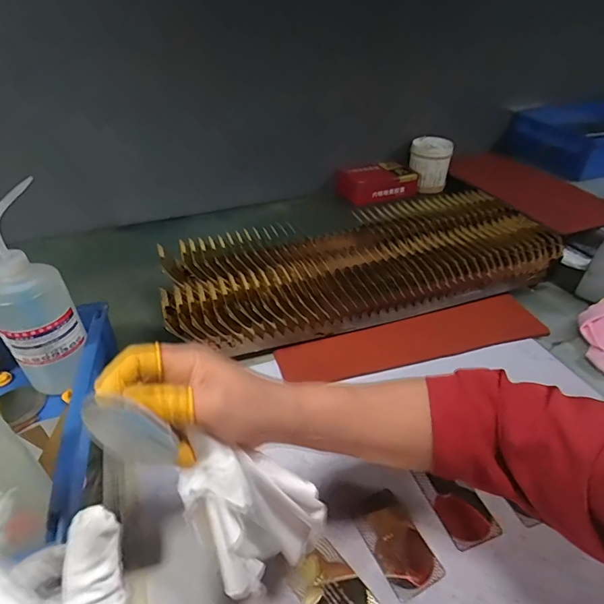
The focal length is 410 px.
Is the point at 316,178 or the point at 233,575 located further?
the point at 316,178

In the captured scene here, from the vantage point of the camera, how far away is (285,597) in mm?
345

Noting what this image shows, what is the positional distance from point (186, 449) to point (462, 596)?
0.887 ft

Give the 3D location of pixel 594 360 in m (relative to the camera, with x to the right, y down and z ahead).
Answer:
(0.389, 0.078, 0.552)

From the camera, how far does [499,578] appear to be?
356 mm

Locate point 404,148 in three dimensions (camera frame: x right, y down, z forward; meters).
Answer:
(0.264, -0.394, 1.065)

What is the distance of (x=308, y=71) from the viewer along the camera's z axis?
2.855 feet

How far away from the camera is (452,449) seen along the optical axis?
0.305m

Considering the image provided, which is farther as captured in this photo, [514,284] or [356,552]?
[514,284]

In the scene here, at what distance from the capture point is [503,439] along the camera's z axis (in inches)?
11.76

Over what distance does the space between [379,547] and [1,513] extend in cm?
29.6

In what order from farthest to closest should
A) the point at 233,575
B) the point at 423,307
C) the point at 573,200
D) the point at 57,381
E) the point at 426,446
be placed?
1. the point at 573,200
2. the point at 423,307
3. the point at 57,381
4. the point at 426,446
5. the point at 233,575

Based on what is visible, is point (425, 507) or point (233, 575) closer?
point (233, 575)

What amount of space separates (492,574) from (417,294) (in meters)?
0.325

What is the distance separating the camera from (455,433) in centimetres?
30.5

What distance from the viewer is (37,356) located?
429 mm

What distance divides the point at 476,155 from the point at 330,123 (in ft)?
1.169

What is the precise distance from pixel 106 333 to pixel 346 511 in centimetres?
35.1

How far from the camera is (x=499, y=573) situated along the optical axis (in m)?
0.359

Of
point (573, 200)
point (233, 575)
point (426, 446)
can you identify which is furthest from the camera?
point (573, 200)

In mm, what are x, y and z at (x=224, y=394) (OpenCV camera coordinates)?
(-47, 56, 253)

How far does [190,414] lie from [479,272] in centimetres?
49.1

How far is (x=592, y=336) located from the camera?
1.882ft
